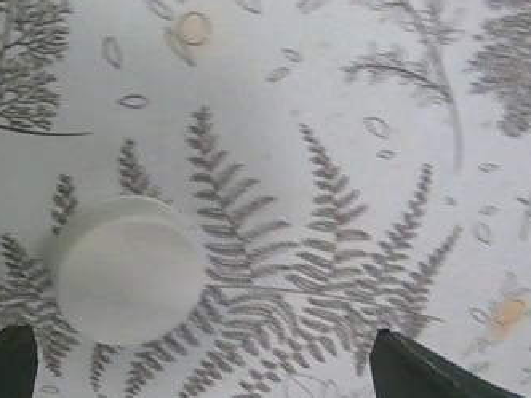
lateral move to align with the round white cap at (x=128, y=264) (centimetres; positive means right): -2.0
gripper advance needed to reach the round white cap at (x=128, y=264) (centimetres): 2.6
